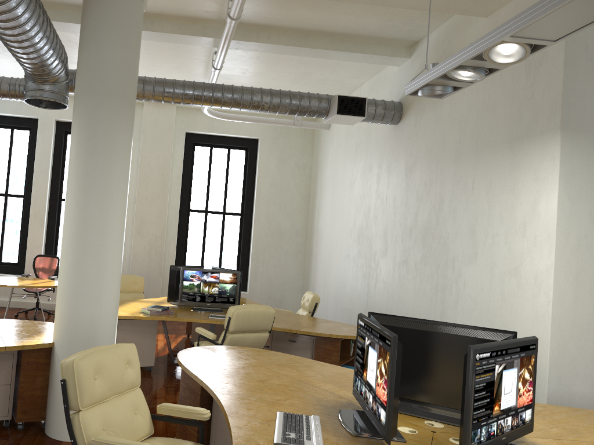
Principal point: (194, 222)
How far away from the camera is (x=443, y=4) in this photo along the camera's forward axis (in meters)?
4.99

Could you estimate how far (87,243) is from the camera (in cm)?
410

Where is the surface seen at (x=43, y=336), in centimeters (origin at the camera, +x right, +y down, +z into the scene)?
(-128, 97, 436)

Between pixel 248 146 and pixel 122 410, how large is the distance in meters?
8.85

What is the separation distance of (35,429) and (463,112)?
522 cm

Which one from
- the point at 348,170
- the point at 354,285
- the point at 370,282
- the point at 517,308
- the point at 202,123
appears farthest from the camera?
the point at 202,123

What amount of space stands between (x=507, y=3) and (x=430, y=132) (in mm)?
1614

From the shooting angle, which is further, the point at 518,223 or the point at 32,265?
the point at 32,265

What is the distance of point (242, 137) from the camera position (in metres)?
11.0

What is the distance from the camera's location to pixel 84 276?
409 cm

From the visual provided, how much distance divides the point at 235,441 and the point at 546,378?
3.05 m

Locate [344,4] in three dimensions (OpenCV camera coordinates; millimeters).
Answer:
(1689, -2452, 5791)

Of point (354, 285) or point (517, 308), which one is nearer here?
point (517, 308)

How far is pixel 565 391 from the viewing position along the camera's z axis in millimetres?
4029

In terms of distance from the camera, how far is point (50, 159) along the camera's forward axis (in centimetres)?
1067

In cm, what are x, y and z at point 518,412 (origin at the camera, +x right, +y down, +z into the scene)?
(162, 95, 258)

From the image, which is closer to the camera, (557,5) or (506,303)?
(557,5)

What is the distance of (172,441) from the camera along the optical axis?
114 inches

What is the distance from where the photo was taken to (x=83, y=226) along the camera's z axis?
410 centimetres

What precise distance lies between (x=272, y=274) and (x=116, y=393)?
829cm

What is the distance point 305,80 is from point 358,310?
3.81 meters

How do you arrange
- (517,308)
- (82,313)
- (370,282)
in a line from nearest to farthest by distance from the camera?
1. (82,313)
2. (517,308)
3. (370,282)

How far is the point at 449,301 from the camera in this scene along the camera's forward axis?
215 inches
